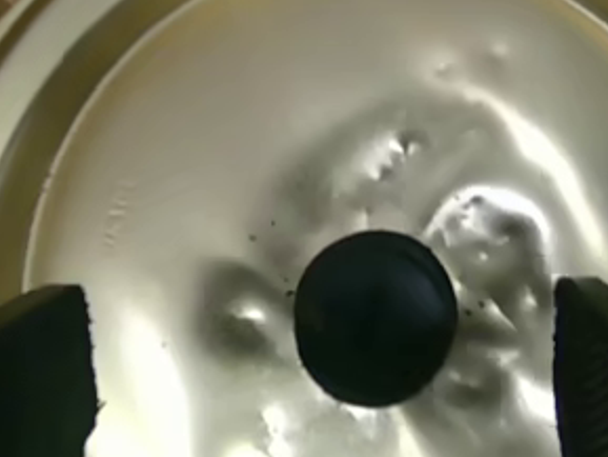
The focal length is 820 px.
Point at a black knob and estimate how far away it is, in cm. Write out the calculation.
Location: (375, 319)
Edges: (375, 230), (375, 407)
Size in pixels = 407 - 230 = 177 px
Actual size ≈ 2.7 cm
Distance from the camera = focal length · actual size / size in pixels = 820 · 2.7 / 177 = 12.5 cm
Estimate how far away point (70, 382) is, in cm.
11.0
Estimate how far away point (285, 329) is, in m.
0.143
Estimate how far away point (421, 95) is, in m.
0.150
